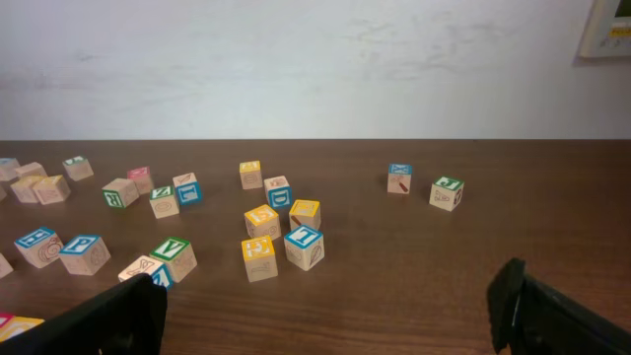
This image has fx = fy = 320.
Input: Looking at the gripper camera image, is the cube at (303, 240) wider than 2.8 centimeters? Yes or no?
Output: yes
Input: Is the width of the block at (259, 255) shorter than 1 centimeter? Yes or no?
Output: no
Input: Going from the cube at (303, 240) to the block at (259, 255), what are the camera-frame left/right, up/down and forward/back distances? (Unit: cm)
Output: left by 4.2, down by 1.2, back by 1.7
